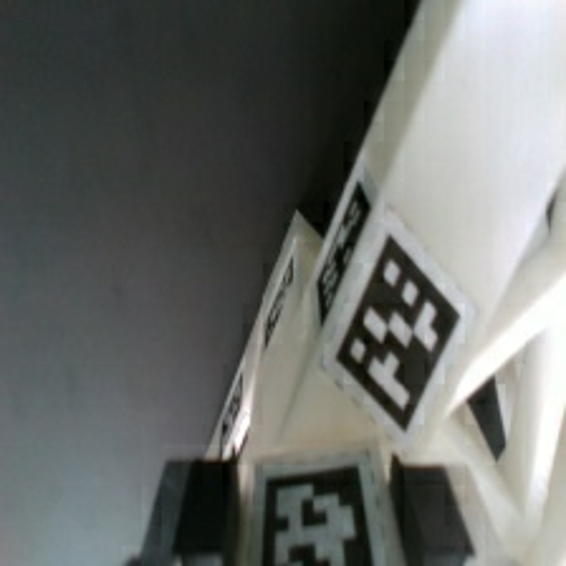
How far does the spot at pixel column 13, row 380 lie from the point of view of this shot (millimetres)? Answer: 205
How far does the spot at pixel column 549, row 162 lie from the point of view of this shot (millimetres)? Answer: 83
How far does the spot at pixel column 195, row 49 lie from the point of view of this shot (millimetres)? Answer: 176
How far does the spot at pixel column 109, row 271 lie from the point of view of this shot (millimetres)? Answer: 194
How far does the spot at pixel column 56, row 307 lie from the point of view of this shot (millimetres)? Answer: 198
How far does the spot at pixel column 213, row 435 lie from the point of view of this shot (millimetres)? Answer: 209
